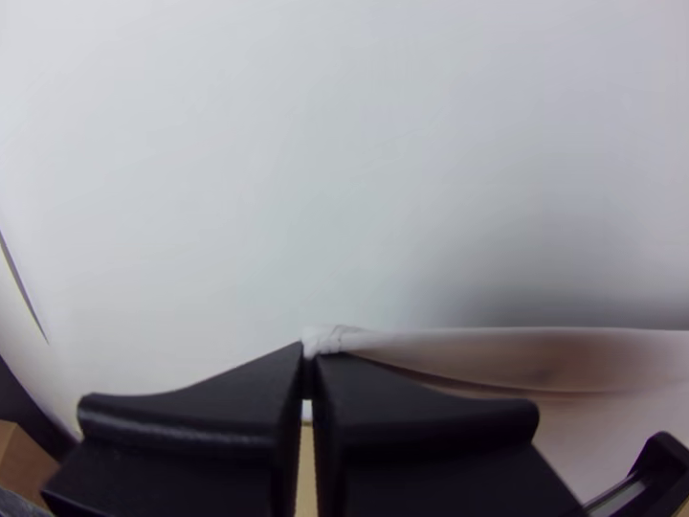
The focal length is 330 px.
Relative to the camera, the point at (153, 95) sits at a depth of 0.252 metres.
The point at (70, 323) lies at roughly 0.435 metres from the camera.
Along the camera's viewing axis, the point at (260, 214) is 0.301 metres out.
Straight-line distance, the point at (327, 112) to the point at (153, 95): 0.172 metres.
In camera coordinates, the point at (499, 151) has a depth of 0.251 metres.
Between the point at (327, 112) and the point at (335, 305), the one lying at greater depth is the point at (335, 305).
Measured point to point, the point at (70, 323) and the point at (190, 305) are 0.318 metres apart.
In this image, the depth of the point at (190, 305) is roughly 0.365 metres.
